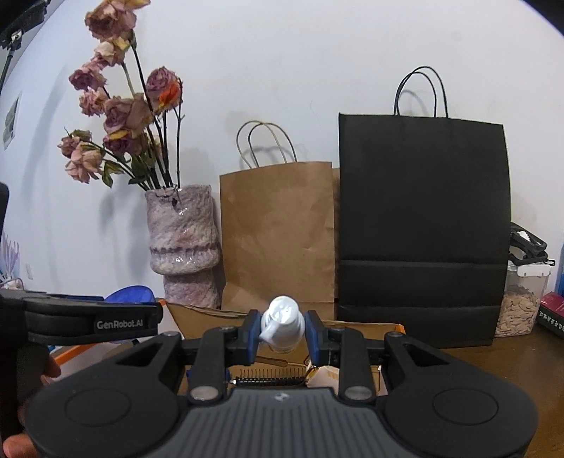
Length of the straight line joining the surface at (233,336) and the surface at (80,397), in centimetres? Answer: About 6.4 cm.
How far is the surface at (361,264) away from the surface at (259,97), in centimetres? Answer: About 36.0 cm.
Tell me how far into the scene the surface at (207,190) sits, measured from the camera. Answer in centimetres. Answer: About 43.3 cm.
